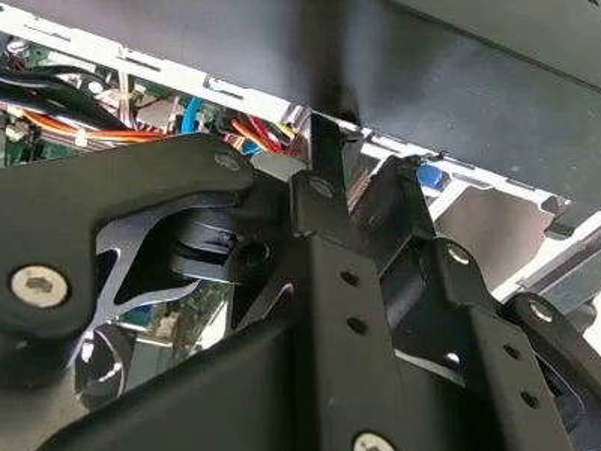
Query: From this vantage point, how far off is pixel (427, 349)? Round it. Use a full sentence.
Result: The photo places pixel (427, 349) at a depth of 11 centimeters.
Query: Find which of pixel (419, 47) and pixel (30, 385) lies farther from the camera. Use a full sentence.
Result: Between pixel (419, 47) and pixel (30, 385), the object deeper in the scene is pixel (419, 47).
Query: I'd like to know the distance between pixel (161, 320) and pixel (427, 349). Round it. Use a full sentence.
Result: Going straight from pixel (161, 320) to pixel (427, 349) covers 45 centimeters.
